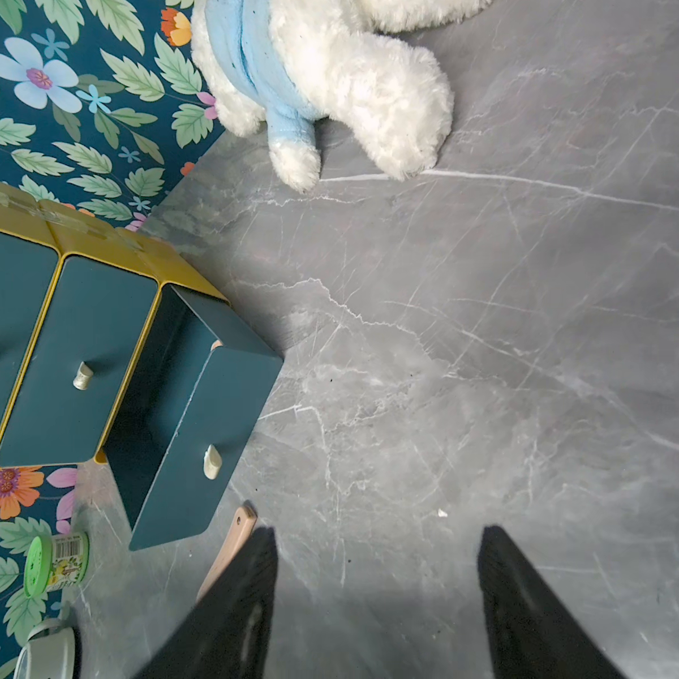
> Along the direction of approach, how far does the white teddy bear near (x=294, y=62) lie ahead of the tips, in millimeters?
roughly 267 millimeters
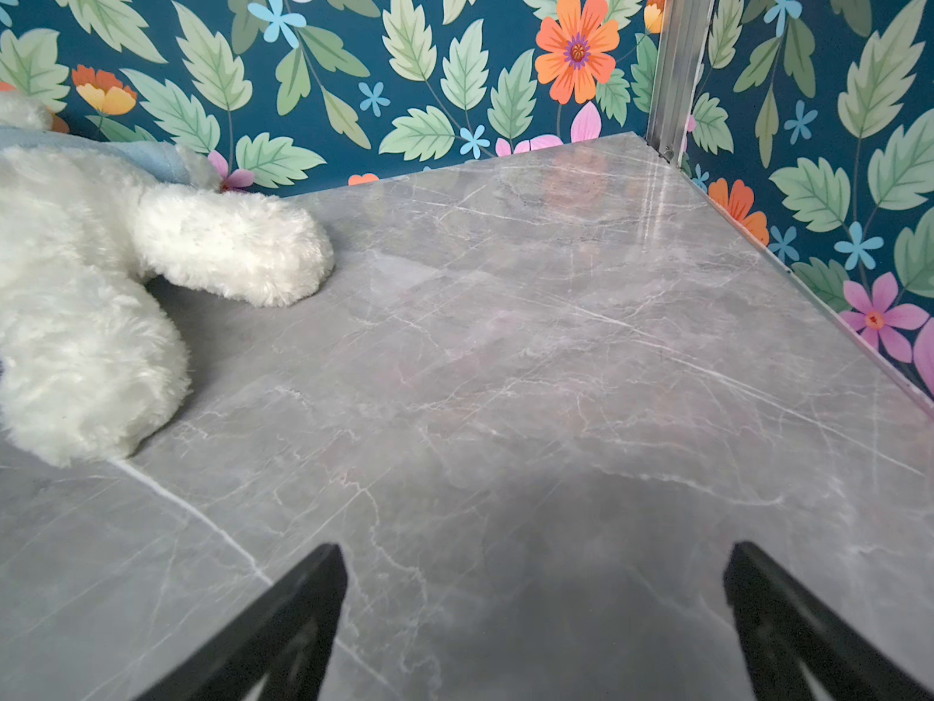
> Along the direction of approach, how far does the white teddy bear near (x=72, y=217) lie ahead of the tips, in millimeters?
roughly 150 millimeters
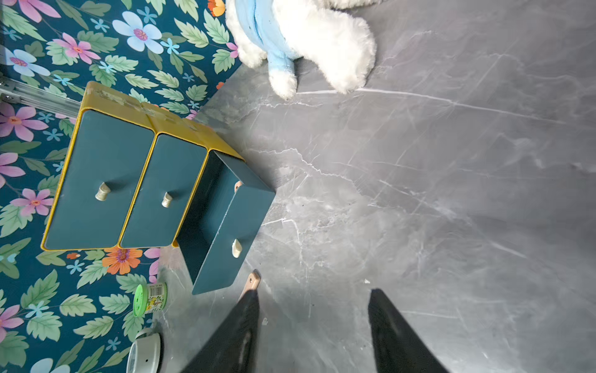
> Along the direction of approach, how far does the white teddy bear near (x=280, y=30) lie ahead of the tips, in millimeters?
roughly 274 millimeters
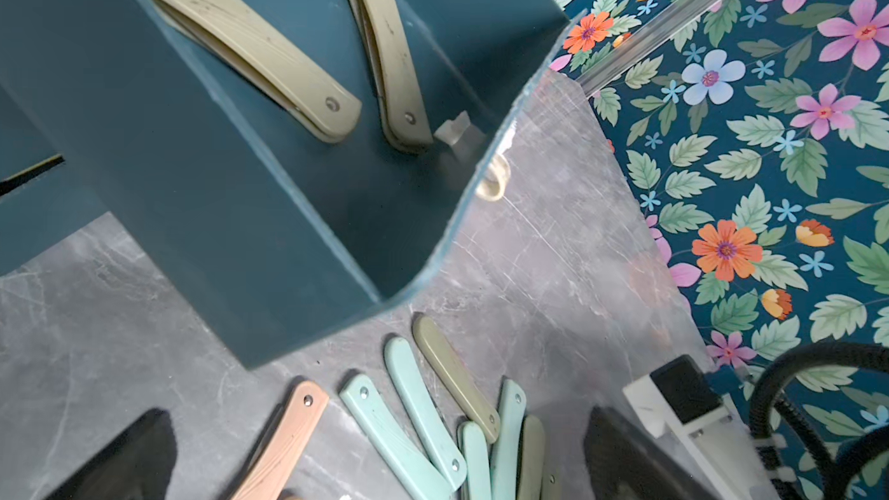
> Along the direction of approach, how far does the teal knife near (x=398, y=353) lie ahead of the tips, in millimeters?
roughly 160 millimeters
